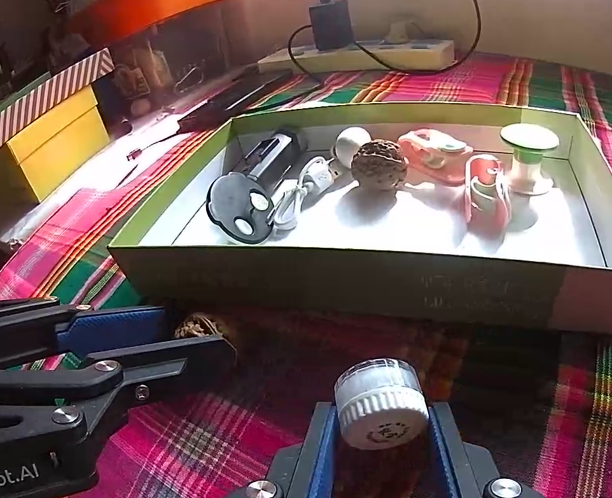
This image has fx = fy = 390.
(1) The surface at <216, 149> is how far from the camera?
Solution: I'd estimate 27.2 cm.
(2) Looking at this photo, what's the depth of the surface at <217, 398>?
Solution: Depth: 14.7 cm.
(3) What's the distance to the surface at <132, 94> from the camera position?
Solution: Maybe 57.7 cm.
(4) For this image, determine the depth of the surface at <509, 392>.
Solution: It's about 11.6 cm away.
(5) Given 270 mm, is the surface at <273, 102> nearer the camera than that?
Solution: no
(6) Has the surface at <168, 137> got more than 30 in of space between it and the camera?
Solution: no
